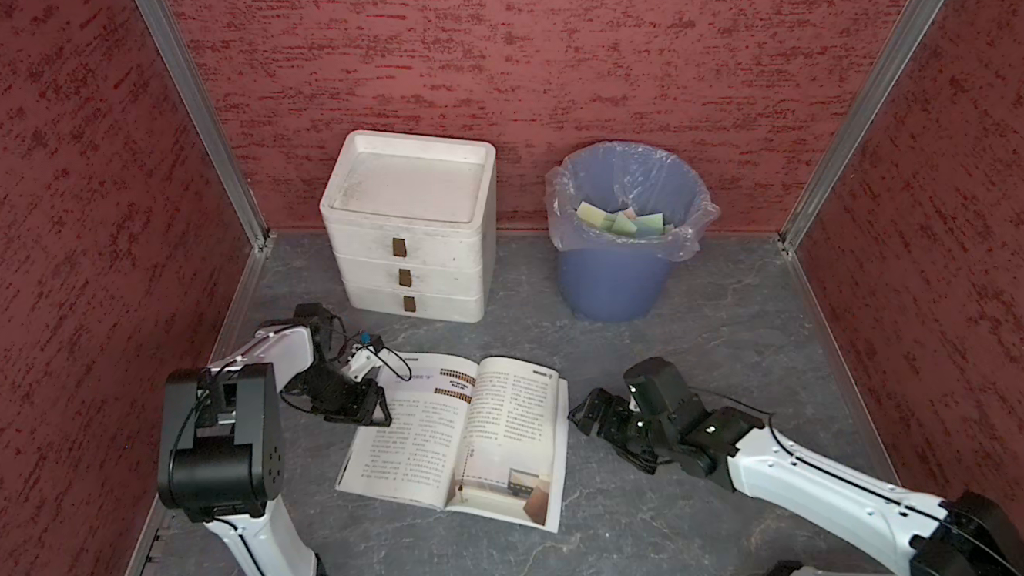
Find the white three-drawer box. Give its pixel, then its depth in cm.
(411, 222), 90.7 cm
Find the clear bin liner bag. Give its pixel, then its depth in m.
(603, 176), 1.006 m
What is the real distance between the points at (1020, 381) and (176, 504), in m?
0.991
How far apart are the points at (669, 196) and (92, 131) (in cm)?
88.9
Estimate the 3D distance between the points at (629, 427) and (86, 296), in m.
0.752
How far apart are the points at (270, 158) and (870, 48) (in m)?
1.107
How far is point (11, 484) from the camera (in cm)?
64.1
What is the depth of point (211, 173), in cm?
109.4
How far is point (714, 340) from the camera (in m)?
1.065
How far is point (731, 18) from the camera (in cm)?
89.9
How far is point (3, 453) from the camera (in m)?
0.629
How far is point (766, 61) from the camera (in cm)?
95.3
